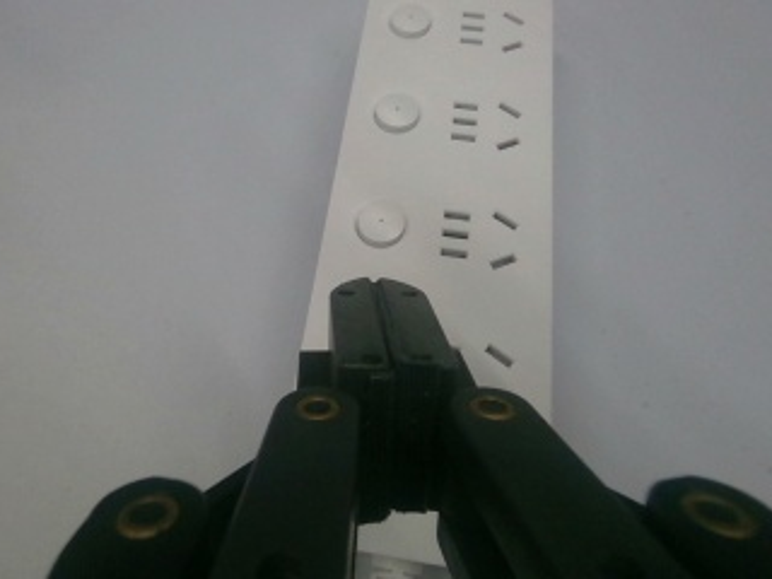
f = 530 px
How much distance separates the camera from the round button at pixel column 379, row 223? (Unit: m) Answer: Depth: 0.156 m.
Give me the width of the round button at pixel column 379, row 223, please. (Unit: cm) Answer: Approximately 1.5 cm.
